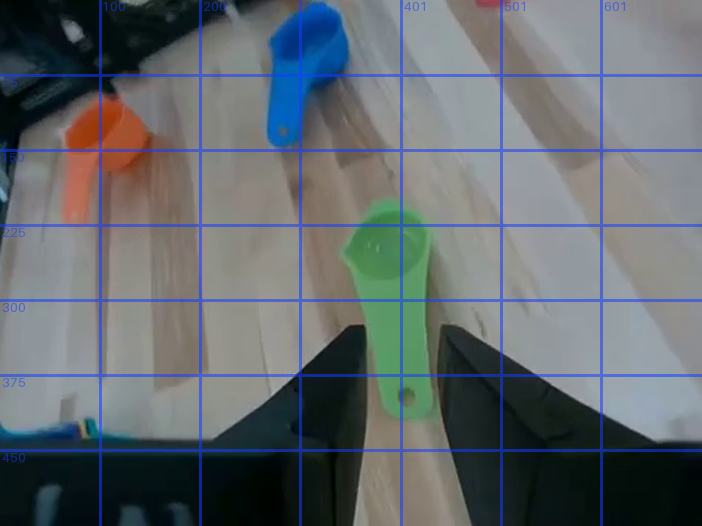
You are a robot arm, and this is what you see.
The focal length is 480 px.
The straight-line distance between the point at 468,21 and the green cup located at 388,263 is 224 mm.
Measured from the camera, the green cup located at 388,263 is 301 mm away.
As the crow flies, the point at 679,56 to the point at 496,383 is 329 mm.
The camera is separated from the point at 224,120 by 442 mm.
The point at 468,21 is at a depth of 381 mm.
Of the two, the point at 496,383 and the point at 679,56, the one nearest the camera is the point at 496,383.
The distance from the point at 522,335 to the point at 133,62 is 519 mm.
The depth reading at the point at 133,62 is 541 mm.
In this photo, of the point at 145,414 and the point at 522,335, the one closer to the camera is the point at 522,335.
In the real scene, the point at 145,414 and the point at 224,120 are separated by 265 mm, point to point.
